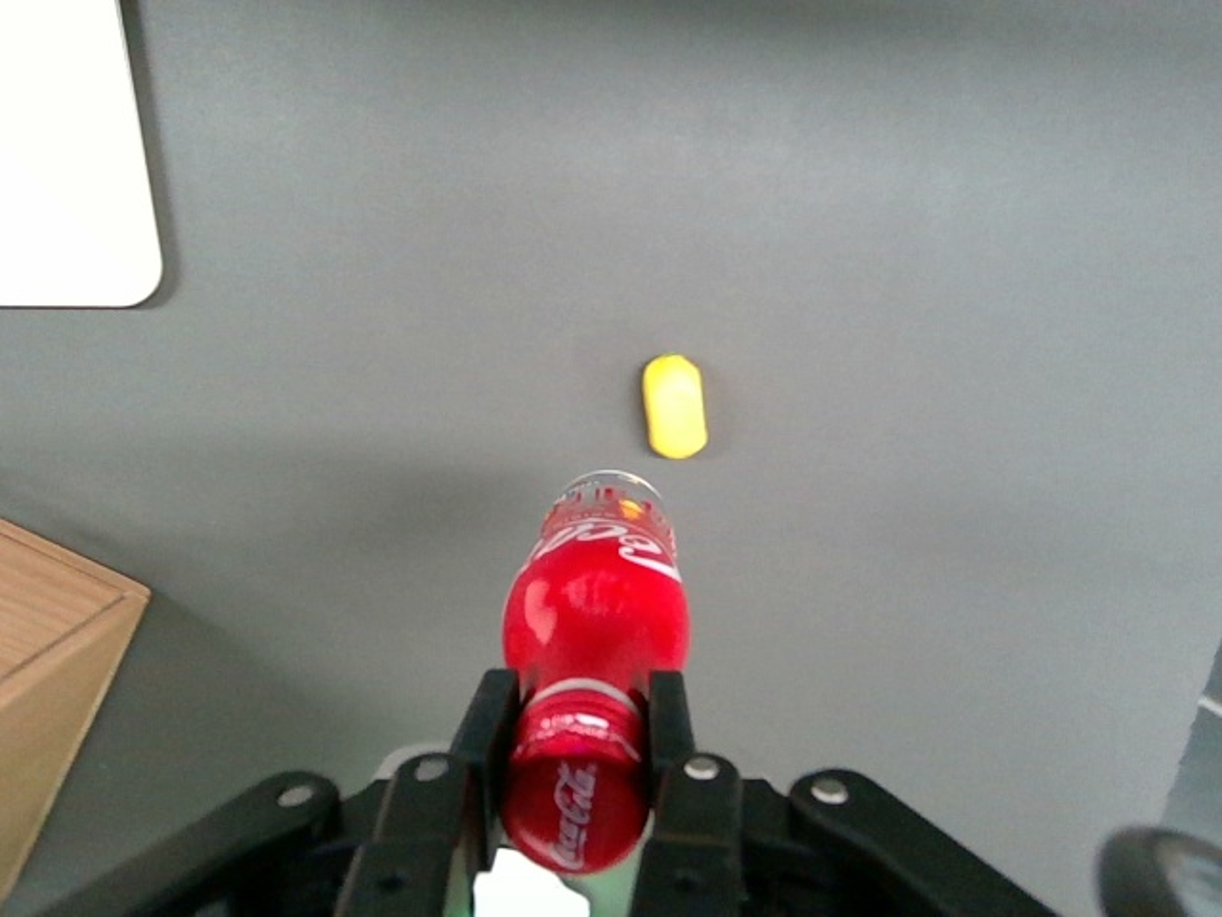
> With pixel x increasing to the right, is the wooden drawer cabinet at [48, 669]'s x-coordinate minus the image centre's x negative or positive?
negative
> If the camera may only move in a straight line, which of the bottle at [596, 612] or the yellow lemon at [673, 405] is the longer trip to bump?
the yellow lemon
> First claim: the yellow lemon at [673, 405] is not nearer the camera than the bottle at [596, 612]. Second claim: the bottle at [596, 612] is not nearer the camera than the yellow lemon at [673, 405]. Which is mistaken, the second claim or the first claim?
the second claim
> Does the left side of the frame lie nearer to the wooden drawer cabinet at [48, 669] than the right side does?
yes
